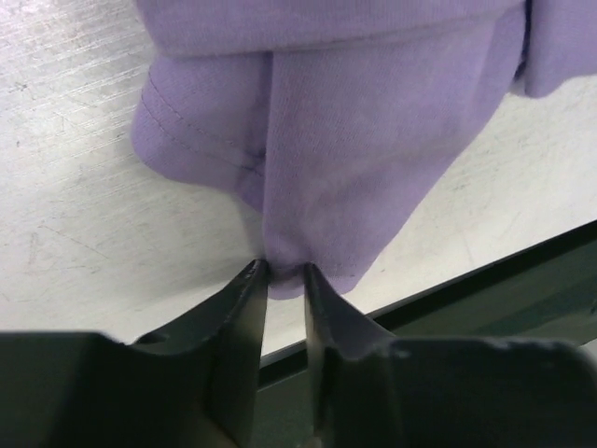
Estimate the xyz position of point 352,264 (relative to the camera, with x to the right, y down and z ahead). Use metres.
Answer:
(0.022, 0.015, 0.147)

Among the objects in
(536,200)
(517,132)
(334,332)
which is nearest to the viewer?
(334,332)

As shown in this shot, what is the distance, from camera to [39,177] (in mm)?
106

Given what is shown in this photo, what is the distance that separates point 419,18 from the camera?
0.085 metres

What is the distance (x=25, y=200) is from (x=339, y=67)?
0.325 ft

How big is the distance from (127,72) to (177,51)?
0.019 metres

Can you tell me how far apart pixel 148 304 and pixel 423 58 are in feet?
0.426

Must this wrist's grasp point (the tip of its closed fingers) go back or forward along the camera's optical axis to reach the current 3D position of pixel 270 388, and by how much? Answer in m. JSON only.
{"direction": "forward", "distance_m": 0.058}

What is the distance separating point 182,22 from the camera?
8.3cm

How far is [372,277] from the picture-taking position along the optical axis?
0.176m

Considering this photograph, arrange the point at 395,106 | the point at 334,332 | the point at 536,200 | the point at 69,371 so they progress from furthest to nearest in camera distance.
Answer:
the point at 536,200, the point at 395,106, the point at 334,332, the point at 69,371

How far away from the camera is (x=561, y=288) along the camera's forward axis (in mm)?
236

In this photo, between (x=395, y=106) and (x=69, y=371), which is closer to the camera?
(x=69, y=371)

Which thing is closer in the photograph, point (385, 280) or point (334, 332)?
point (334, 332)

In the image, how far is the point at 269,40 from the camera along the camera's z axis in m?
0.085

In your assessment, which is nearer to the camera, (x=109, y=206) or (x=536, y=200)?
(x=109, y=206)

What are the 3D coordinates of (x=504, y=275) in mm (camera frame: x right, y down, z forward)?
(120, 27, 210)

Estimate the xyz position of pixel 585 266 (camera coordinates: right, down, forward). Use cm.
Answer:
(18.1, 2.4, 22.8)

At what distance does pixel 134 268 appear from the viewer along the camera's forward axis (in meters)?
0.135

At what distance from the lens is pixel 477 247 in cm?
18.7

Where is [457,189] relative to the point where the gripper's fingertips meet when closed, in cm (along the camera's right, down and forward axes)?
(7.5, -3.4, 0.9)

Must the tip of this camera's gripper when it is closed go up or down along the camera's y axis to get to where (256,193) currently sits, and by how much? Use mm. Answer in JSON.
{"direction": "up", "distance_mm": 29}

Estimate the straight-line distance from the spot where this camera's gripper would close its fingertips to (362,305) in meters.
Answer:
0.059

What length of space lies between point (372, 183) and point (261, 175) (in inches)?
1.45

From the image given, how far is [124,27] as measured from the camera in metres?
0.091

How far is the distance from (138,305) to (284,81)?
105 mm

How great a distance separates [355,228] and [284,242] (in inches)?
1.05
